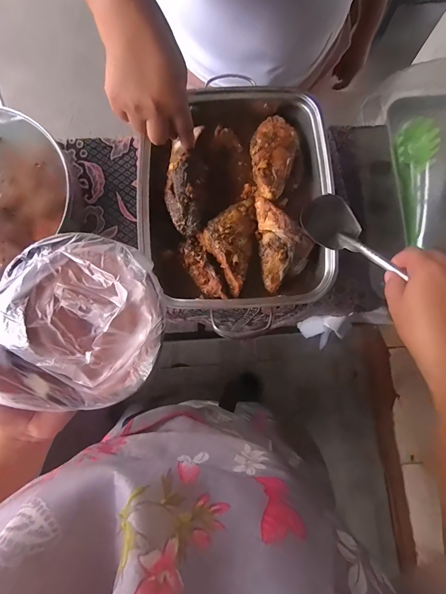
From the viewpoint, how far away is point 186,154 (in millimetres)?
462

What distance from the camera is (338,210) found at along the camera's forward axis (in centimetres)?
38.1

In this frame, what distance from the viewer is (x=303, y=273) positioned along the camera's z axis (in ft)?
1.519

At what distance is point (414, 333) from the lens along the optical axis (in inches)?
10.31

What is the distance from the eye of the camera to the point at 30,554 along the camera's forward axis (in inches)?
5.06

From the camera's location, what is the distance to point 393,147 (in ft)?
1.668

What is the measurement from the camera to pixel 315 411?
133.5 cm

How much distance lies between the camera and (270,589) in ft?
0.436

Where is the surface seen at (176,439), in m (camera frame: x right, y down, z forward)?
(-0.038, 0.117, 0.255)

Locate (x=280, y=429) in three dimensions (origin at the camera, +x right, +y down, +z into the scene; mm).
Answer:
(248, 569, 1335)

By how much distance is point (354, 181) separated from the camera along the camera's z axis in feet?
1.773

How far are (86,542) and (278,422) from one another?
131.8 centimetres

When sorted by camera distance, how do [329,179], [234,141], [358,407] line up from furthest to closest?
[358,407] → [234,141] → [329,179]

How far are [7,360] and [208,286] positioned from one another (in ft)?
0.870

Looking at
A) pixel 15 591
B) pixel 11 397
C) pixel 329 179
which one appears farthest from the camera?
pixel 329 179

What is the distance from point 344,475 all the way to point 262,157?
1242 millimetres

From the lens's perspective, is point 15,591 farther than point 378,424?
No

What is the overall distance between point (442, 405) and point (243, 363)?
44.51 inches

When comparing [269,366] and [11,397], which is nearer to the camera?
[11,397]

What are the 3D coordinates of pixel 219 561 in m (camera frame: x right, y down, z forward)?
(-0.002, 0.119, 0.140)

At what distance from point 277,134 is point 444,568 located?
521 mm

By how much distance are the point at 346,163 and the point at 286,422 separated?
1120mm

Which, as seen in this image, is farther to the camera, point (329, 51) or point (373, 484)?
point (373, 484)
